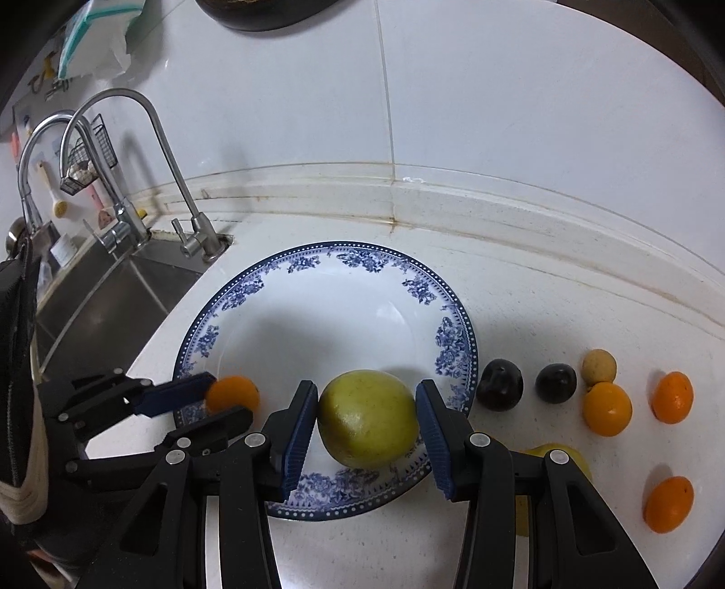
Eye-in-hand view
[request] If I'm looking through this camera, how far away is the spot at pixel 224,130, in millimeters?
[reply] 276 mm
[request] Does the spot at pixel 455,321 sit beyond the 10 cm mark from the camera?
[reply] yes
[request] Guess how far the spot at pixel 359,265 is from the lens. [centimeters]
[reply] 23.4 cm
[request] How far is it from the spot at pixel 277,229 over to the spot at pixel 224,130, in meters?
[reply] 0.166 m
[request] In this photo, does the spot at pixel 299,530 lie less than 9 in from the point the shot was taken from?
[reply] yes
